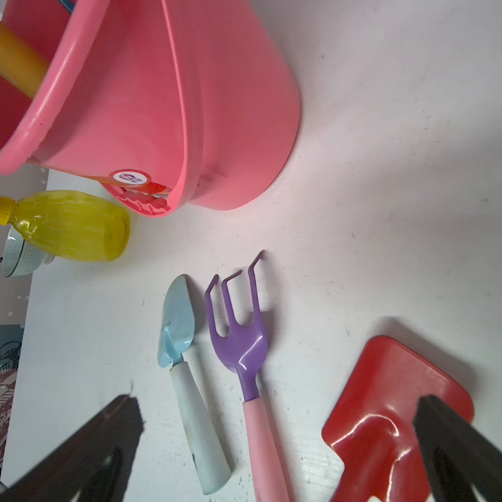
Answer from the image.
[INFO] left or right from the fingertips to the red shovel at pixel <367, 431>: right
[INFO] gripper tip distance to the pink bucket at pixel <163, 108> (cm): 15.2
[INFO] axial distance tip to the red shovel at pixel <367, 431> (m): 0.055
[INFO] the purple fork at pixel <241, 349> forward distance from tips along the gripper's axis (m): 0.115
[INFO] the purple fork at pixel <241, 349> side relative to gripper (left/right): left
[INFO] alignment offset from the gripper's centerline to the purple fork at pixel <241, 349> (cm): left 3.2, down 9.0
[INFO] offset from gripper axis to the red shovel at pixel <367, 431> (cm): right 5.8, down 9.8
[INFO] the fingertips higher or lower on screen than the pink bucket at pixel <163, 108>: lower
